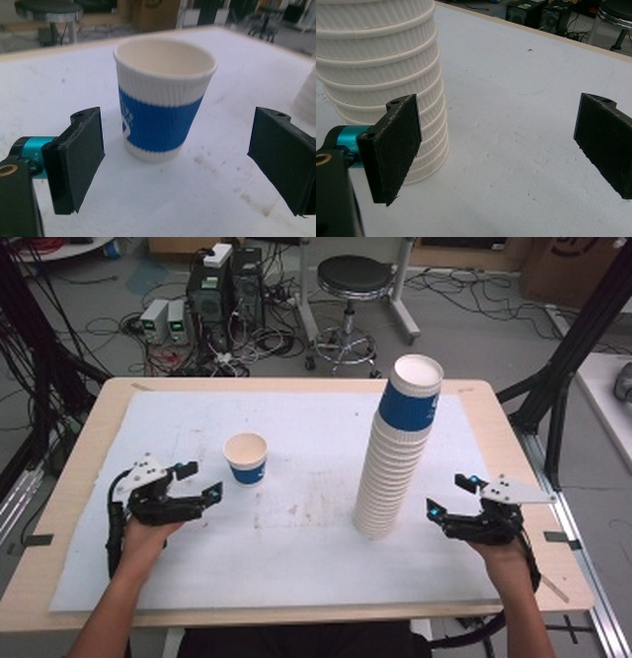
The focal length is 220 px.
which of the white table cover at x=543, y=99 and the point at x=344, y=96 does the camera see from farther away Answer: the white table cover at x=543, y=99
distance camera the point at x=448, y=12 Answer: about 0.515 m
Judging from the image, how far is the white table cover at x=543, y=99 from the point at x=445, y=53? Answer: about 0.185 m
Estimate the true distance between the point at x=578, y=100 and the point at x=344, y=96. Answer: about 0.261 m
What's the depth to the point at x=445, y=53? Answer: about 0.366 m
Estimate, in the real 3D scene, the distance from the point at x=448, y=12 to the point at x=466, y=75. Answer: about 0.282 m
Please report the distance between the lens and the point at x=466, y=75. Answer: about 0.315 m
